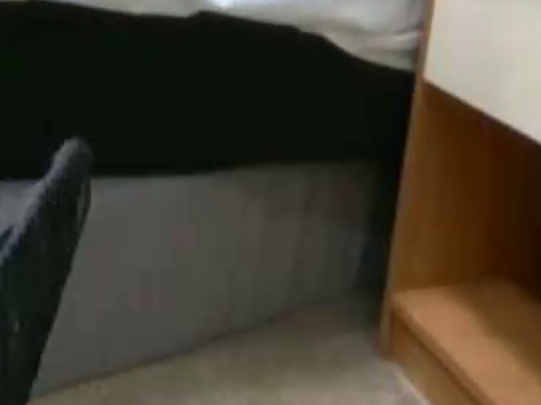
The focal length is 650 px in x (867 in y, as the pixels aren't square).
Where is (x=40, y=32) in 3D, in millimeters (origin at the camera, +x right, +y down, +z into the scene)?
(-193, -108, 568)

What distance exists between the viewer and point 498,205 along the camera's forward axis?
797mm

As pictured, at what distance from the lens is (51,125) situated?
600 millimetres

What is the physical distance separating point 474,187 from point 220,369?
1.117ft

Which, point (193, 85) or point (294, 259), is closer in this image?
point (193, 85)

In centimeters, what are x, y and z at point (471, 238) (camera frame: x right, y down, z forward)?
(25.2, 3.4, 79.2)

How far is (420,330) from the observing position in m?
0.726

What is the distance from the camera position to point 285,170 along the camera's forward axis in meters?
0.739

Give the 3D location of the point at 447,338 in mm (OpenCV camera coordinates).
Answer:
(197, 114, 706)

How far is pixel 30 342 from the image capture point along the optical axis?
0.340 ft

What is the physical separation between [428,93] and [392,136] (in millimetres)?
74

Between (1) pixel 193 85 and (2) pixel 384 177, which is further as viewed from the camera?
(2) pixel 384 177

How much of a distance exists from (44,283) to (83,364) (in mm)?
619

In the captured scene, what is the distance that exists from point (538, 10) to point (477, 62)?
0.083 metres

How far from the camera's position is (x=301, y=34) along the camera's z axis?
66.9cm

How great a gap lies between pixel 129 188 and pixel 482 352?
15.37 inches

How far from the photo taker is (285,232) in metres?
0.776

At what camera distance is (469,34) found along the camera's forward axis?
619mm

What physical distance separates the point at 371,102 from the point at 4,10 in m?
0.379

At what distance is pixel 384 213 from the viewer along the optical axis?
2.817 ft
